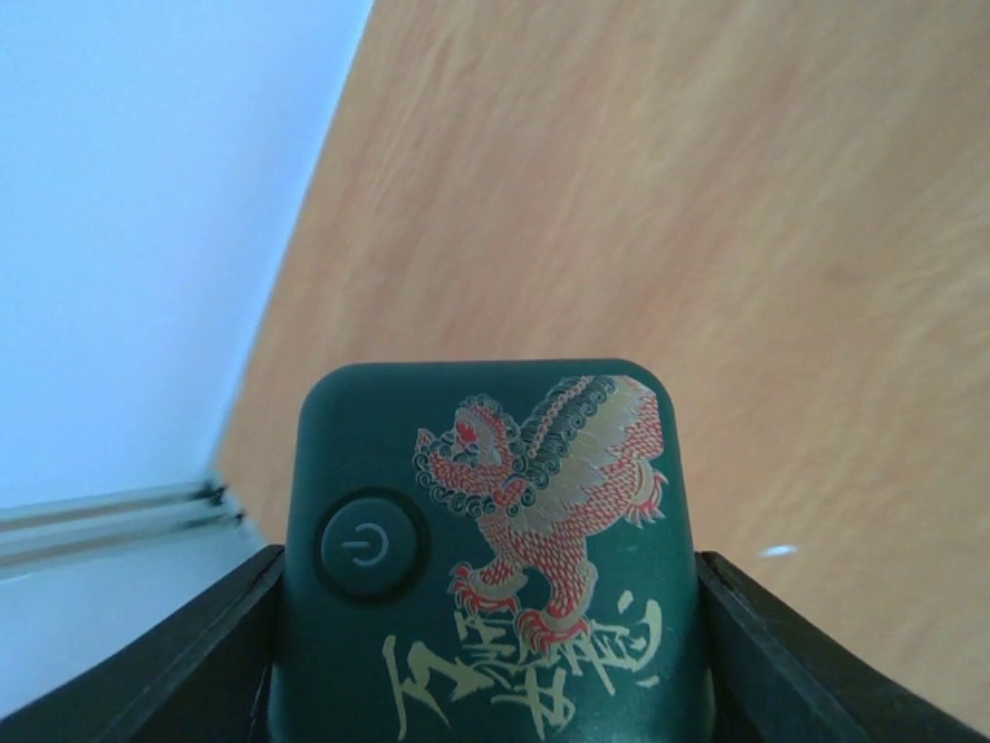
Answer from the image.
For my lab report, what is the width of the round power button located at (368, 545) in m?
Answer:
0.013 m
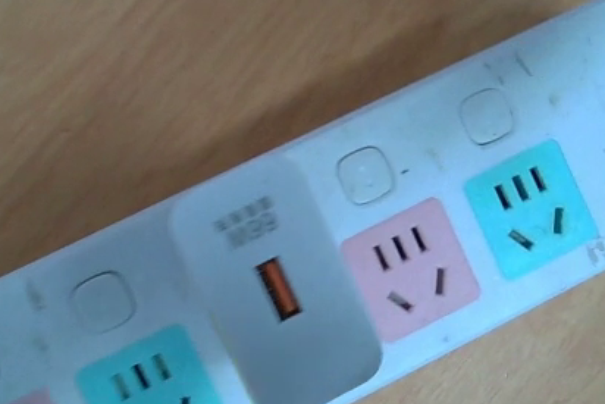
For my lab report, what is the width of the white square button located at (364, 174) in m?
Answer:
0.014 m
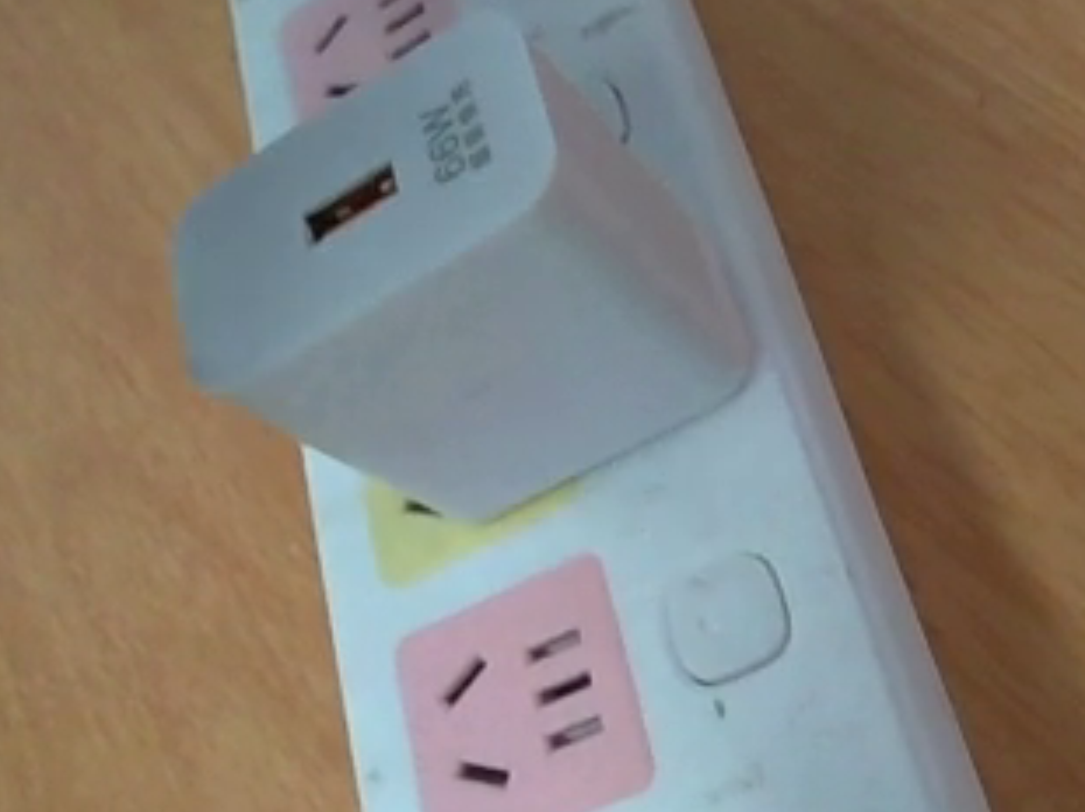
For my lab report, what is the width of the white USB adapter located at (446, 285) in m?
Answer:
0.052 m
